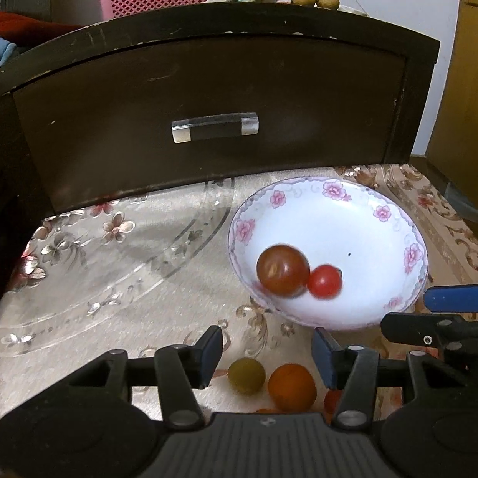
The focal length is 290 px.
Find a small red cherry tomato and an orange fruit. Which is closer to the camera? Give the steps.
Small red cherry tomato: at (325, 281), depth ≈ 21.6 cm
Orange fruit: at (291, 386), depth ≈ 16.7 cm
Depths: 16.7 < 21.6
Closer to the camera: orange fruit
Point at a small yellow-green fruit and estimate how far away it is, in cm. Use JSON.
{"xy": [247, 376], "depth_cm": 18.2}
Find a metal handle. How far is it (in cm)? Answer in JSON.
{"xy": [215, 127], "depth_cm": 26.0}
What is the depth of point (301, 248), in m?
0.268
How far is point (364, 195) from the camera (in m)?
0.287
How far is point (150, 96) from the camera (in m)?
0.231
